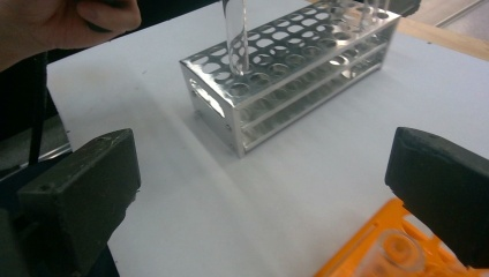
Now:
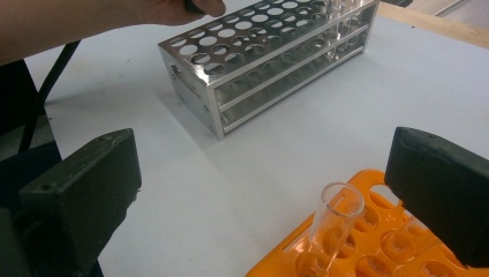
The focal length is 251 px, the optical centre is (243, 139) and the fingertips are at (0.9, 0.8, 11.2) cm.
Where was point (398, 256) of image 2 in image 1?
out of view
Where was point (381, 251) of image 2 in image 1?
out of view
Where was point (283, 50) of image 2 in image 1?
[307, 69]
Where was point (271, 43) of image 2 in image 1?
[294, 62]
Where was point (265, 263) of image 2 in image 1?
out of view
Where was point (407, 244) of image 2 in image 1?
out of view
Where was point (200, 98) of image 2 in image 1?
[222, 117]
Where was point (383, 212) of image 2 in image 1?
[419, 245]
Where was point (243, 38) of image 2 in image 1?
[264, 56]
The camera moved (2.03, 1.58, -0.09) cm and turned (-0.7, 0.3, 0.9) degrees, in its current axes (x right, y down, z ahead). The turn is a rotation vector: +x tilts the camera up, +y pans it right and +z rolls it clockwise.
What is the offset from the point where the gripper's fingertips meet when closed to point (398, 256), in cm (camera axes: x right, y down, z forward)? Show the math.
Match in image 1: out of view, so can't triangulate
Depth by eye ~ 13.6 cm
Right of the camera = (x - centre x) * depth / focal length = (398 - 243) * 13.6 / 251 = 8.4 cm
Down from the camera = (y - centre y) * depth / focal length = (256 - 139) * 13.6 / 251 = 6.3 cm
From the fingertips = (right, down, depth) - fingertips = (8.4, 6.3, 13.6) - (0.9, 0.8, 11.2) = (7.5, 5.5, 2.4) cm
Is that point where the fingertips would close? no
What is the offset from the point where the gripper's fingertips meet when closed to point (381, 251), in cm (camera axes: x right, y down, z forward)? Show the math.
Match in image 1: out of view, so can't triangulate
Depth by eye ~ 13.7 cm
Right of the camera = (x - centre x) * depth / focal length = (381 - 243) * 13.7 / 251 = 7.5 cm
Down from the camera = (y - centre y) * depth / focal length = (251 - 139) * 13.7 / 251 = 6.1 cm
From the fingertips = (right, down, depth) - fingertips = (7.5, 6.1, 13.7) - (0.9, 0.8, 11.2) = (6.6, 5.3, 2.5) cm
Is that point where the fingertips would close? no
